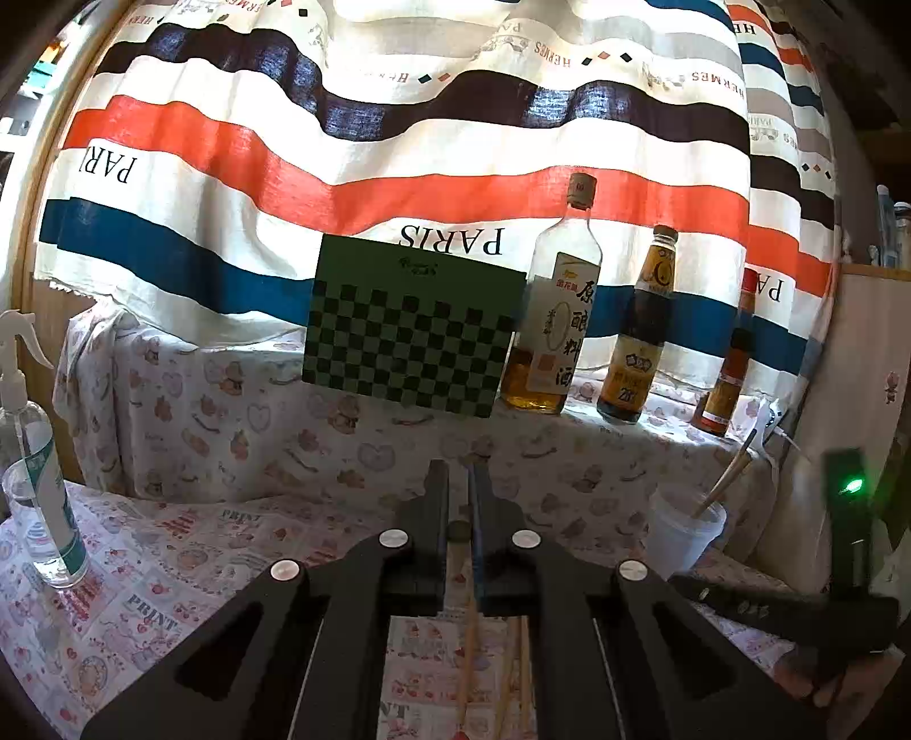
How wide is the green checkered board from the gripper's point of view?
about 17.1 centimeters
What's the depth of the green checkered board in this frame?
about 28.3 centimeters
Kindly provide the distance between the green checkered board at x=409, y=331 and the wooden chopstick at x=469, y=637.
about 25.5 centimeters
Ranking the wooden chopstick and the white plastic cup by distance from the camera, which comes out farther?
the white plastic cup
